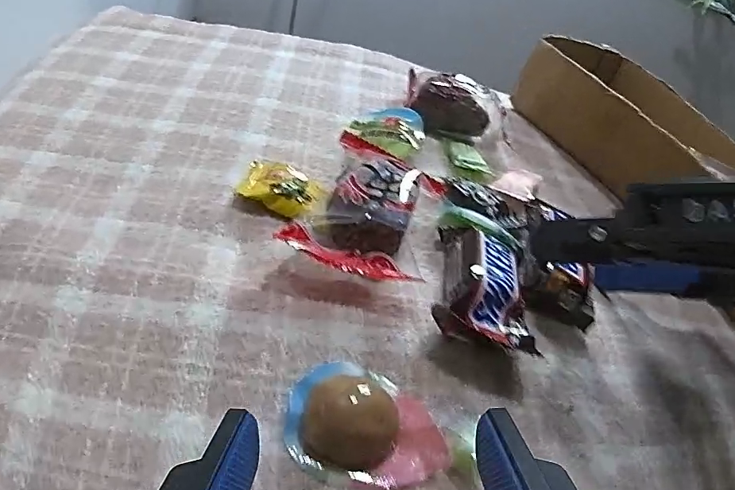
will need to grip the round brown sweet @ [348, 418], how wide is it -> approximately 0.03 m
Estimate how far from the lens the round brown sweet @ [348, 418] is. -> approximately 0.13 m
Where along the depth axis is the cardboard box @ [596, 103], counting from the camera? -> approximately 0.29 m
